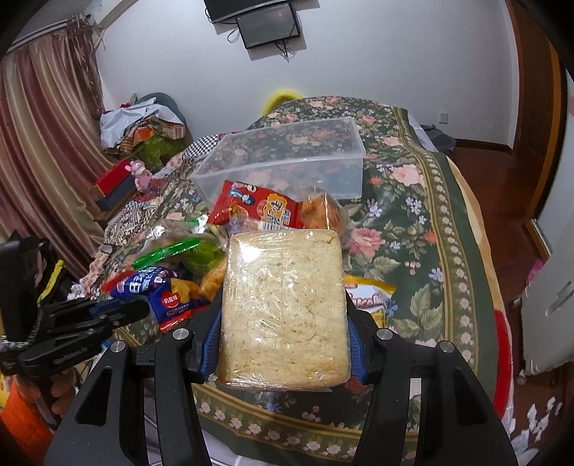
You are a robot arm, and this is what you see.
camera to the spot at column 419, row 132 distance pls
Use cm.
55.1 centimetres
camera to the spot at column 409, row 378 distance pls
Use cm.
5.1 centimetres
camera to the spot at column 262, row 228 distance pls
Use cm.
23.5 centimetres
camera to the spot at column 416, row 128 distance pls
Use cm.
56.3 centimetres
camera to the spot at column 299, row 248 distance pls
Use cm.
10.4 centimetres
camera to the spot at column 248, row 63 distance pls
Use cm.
124.1 centimetres
